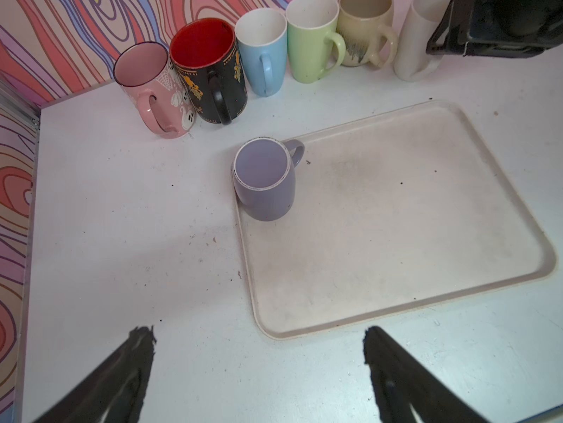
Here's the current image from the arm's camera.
Which way across the photo must the purple mug be dragged so that it reaches the tray at (394, 226)? Answer right or left.

Right.

From what you can see, is the tray at (394, 226) too wide to fit between fingers opened to 40 cm?

No.

